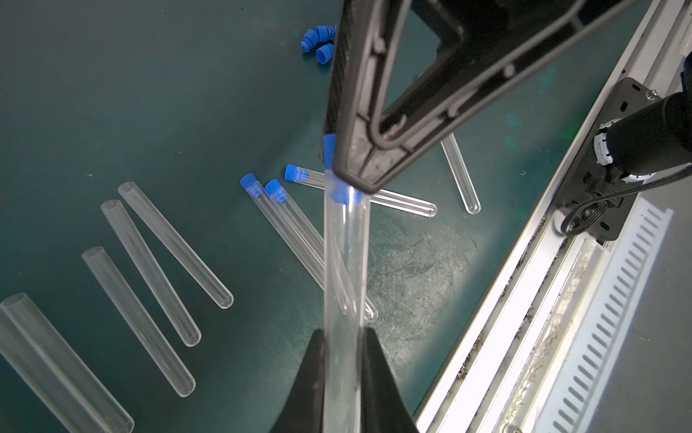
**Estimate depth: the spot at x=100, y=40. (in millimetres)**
265 mm.

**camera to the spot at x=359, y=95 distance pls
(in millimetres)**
63 mm.

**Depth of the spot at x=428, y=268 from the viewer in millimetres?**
244 mm.

